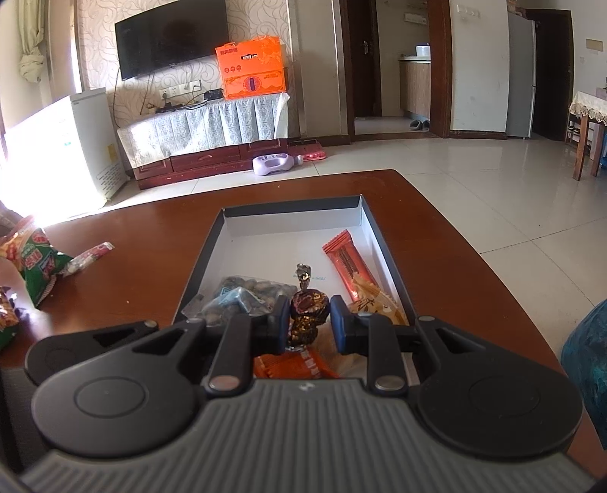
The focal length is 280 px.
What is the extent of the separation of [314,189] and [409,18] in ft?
11.468

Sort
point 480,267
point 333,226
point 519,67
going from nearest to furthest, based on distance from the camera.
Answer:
point 480,267 < point 333,226 < point 519,67

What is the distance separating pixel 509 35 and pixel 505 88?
605mm

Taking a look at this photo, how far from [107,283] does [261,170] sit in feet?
4.933

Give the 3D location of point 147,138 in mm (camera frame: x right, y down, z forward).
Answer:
(-1104, -641, 1639)

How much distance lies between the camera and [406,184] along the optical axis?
43.8 cm

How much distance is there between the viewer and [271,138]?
1761 mm

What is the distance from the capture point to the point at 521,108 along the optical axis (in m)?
2.133

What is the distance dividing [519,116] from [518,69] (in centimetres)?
52.9

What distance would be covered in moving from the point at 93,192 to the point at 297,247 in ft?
6.392

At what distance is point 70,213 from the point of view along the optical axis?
156.6cm

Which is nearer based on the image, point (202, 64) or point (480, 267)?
point (480, 267)

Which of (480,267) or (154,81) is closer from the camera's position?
(480,267)

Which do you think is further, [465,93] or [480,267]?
[465,93]

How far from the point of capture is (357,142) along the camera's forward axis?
7.284 ft

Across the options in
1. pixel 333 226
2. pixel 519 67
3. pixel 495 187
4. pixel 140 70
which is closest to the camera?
pixel 333 226

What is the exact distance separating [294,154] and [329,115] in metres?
0.510

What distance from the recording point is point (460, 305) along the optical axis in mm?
223

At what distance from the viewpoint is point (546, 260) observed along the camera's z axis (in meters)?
0.841

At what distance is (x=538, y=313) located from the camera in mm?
656

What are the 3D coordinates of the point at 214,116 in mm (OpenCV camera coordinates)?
(-594, -737, 1626)

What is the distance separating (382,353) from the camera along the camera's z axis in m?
0.069

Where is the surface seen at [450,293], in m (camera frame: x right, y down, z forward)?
(0.134, 0.058, 0.238)
